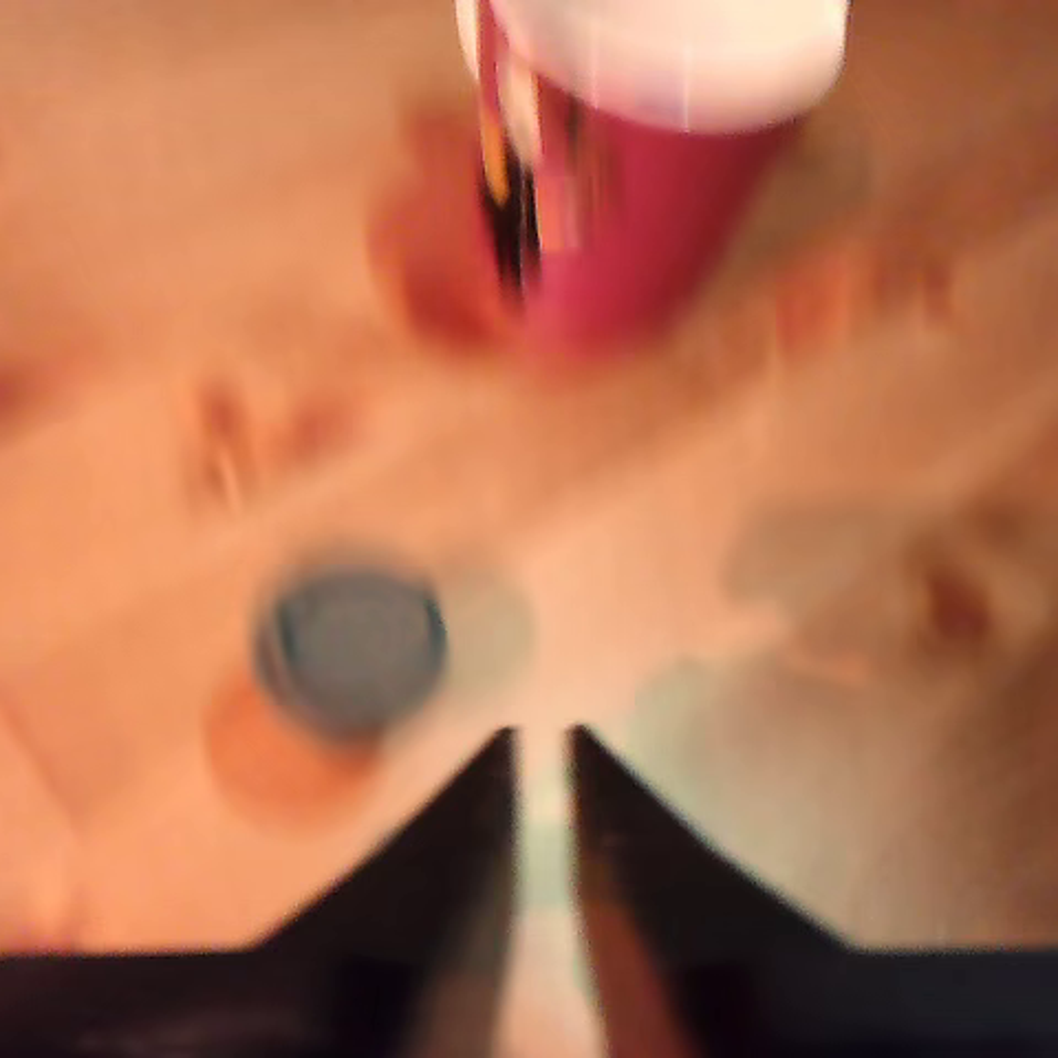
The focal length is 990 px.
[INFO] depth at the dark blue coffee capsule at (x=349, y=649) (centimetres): 22
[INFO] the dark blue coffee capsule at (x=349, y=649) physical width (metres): 0.04
